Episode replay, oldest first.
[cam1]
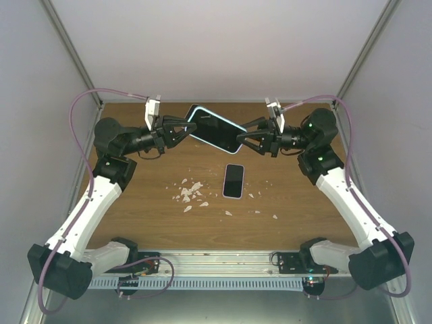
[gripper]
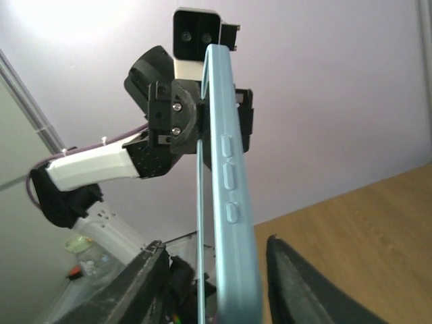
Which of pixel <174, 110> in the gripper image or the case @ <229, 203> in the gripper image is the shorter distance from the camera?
case @ <229, 203> in the gripper image
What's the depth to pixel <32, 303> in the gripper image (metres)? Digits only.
1.028
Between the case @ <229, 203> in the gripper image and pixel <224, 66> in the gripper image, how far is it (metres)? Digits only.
0.080
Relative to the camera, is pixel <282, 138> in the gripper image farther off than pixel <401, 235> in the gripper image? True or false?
true
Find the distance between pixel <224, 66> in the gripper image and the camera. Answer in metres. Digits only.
0.137
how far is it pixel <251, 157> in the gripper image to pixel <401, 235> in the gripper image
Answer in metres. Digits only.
0.403
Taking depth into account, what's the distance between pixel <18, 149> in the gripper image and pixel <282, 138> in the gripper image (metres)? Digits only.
0.791
